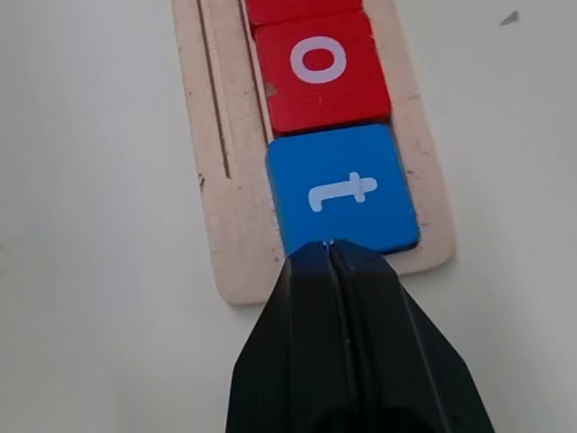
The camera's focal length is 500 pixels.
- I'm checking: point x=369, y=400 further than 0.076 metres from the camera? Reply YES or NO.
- NO
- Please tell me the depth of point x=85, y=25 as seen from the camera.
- 0.144 metres
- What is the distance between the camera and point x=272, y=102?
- 0.121 metres
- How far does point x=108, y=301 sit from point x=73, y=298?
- 0.010 metres
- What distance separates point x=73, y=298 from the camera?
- 0.129 metres
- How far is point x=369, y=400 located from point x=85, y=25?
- 0.135 metres
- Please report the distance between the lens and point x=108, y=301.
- 0.128 metres
